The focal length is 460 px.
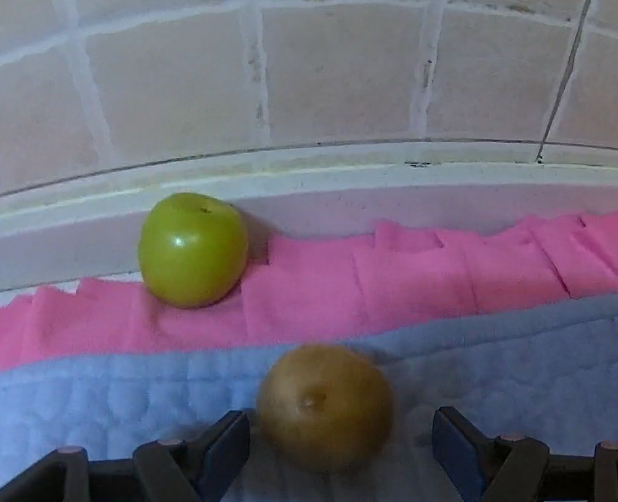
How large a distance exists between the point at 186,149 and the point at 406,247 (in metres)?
0.118

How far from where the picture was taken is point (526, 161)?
237 millimetres

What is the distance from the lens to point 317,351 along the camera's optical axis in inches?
5.83

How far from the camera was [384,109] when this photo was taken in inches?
8.28

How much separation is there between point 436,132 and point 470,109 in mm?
21

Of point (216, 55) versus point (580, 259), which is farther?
point (580, 259)

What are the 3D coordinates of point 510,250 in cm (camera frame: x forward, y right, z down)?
(21.8, 10.1, -0.2)

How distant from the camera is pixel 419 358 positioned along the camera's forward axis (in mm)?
175

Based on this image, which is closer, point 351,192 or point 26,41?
point 26,41

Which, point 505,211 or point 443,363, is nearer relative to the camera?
point 443,363

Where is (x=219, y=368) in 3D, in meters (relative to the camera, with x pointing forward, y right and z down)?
(0.171, -0.035, 0.045)

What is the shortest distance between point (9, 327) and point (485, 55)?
25.2cm

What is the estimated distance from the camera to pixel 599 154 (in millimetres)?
235

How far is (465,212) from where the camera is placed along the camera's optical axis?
23.8 cm

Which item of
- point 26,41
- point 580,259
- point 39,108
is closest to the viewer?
point 26,41

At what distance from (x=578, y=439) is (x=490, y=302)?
7.3 cm

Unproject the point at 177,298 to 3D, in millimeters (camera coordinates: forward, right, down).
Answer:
(188, -56, 19)

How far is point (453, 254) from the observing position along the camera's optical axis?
209mm

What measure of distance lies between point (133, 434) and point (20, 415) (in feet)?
0.163

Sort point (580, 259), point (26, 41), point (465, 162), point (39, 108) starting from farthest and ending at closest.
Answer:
1. point (465, 162)
2. point (580, 259)
3. point (39, 108)
4. point (26, 41)

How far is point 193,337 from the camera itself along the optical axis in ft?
0.602

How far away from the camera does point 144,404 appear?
157 millimetres

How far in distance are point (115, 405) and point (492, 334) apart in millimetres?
155
